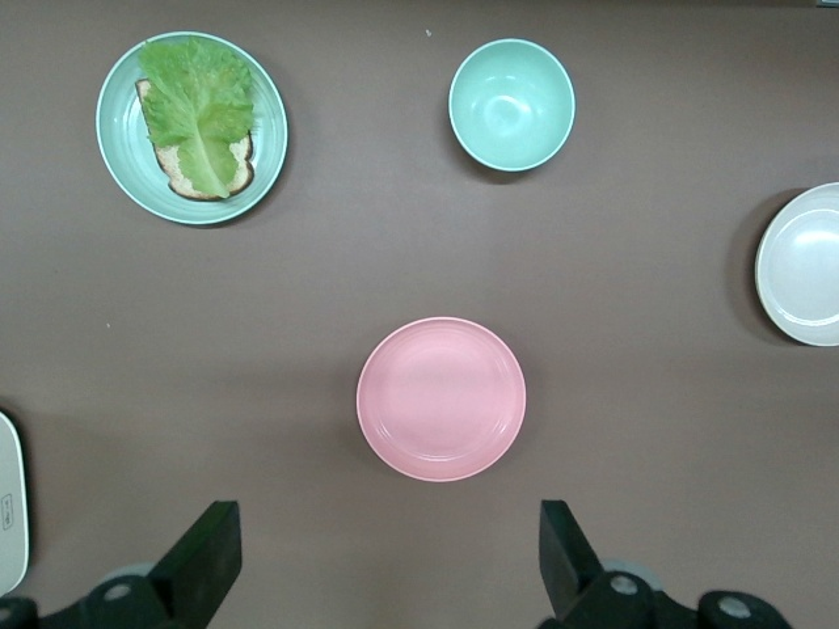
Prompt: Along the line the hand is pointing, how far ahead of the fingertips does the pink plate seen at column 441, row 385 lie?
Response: around 445 millimeters

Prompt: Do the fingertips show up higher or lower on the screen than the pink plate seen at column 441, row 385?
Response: lower

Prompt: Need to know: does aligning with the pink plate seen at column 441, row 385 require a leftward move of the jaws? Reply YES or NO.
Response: NO

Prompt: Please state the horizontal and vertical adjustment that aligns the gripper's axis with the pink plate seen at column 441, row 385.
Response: right: 31 millimeters, down: 56 millimeters

